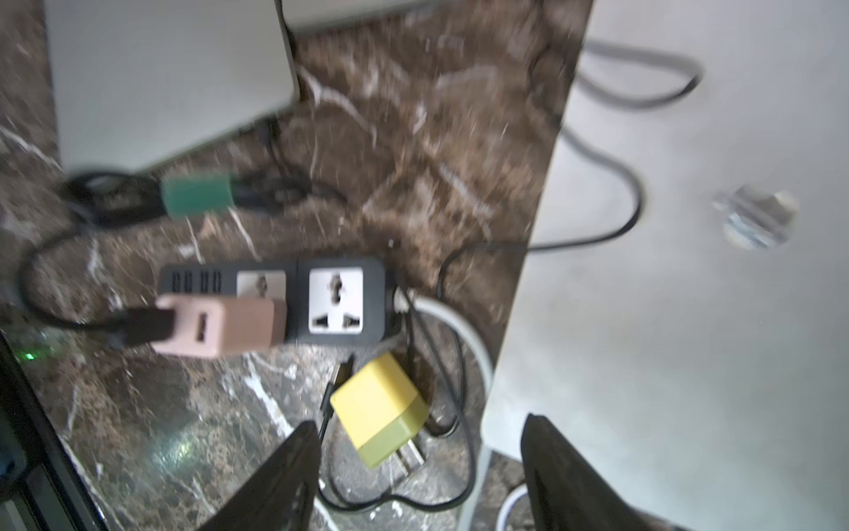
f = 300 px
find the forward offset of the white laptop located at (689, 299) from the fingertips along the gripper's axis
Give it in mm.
71 millimeters forward.
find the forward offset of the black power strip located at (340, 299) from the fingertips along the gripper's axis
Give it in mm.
84 millimeters forward.
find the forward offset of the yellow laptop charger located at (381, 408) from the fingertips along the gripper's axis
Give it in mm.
52 millimeters forward.
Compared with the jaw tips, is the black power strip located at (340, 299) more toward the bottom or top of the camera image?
The black power strip located at (340, 299) is closer to the top edge than the jaw tips.
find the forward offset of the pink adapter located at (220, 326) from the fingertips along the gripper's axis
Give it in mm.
45 millimeters forward.
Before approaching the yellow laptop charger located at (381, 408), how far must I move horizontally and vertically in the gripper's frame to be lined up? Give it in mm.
The gripper should go 24 millimeters left and 53 millimeters down.
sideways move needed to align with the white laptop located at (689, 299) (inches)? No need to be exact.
I'd say 5 inches right.
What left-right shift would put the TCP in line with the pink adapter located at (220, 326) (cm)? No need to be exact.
I'd say 9 centimeters left.
